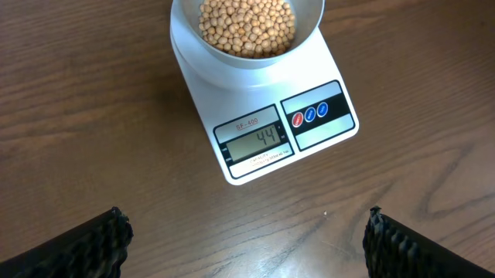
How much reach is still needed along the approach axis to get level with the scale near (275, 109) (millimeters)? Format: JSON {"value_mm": 171}
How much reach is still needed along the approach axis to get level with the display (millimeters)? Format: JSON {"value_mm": 155}
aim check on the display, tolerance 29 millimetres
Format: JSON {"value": false}
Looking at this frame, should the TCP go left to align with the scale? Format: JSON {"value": false}
